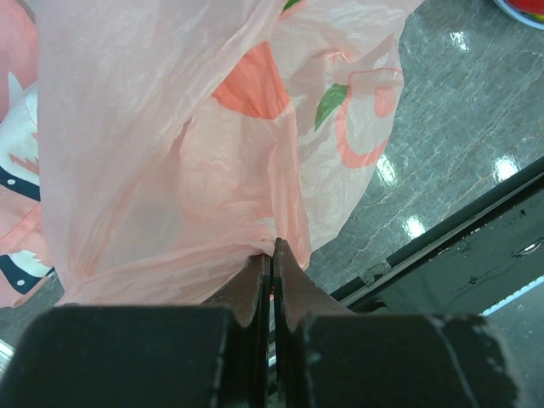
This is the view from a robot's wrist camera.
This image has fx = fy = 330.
### Report the depth value at the bag at pixel (269, 248). In m, please.
0.132

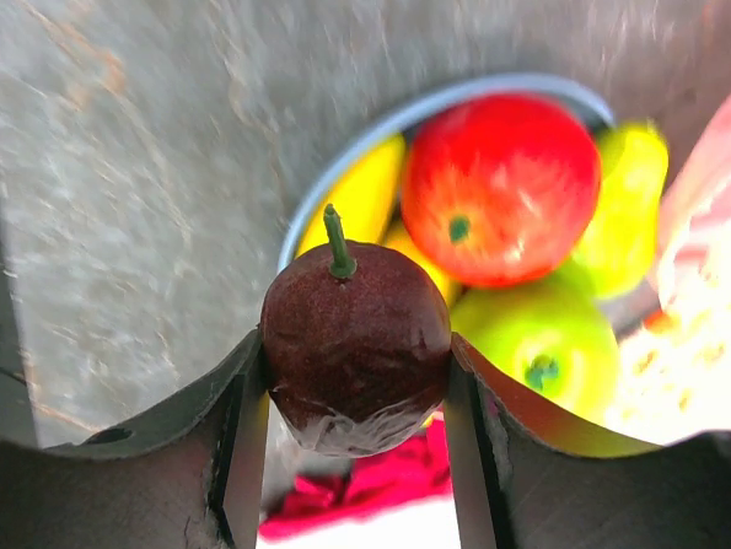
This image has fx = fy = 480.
### Report the depth value at the dark purple fruit at pixel (356, 345). In m, please.
0.112

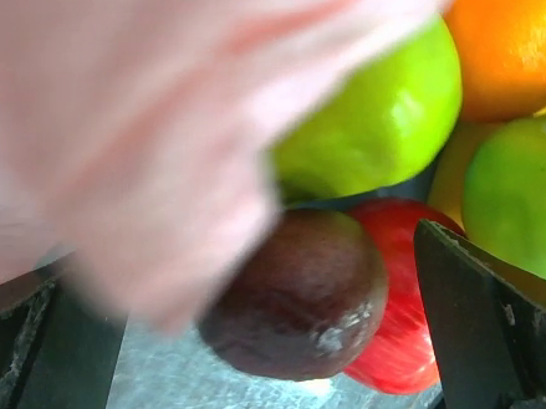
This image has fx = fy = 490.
### Report the depth value at the purple fruit at pixel (299, 295). In m, please.
0.139

